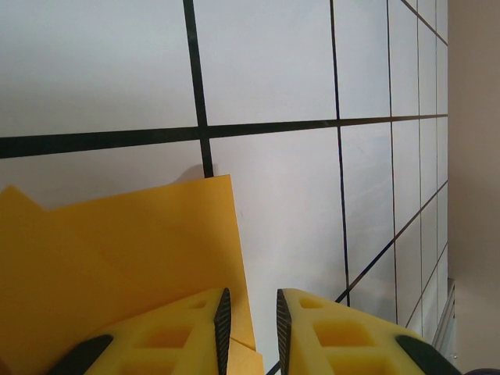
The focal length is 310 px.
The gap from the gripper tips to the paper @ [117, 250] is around 4.4 cm.
